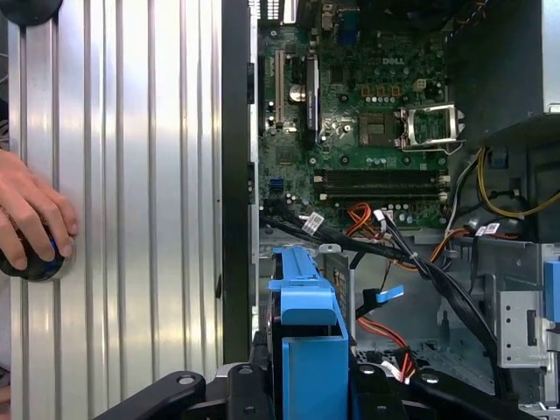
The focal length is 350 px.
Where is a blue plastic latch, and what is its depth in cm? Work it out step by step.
Location: (551, 266)
Endpoints: (552, 261), (552, 320)
Size in the image = 320 - 261 = 59 px
Physical size ~ 4.6 cm
Distance from the camera = focal length * physical size / size in the image = 350 * 4.6 / 59 = 27.3 cm
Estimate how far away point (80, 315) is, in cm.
42.4
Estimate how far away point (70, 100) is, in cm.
42.7
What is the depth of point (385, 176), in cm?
41.0
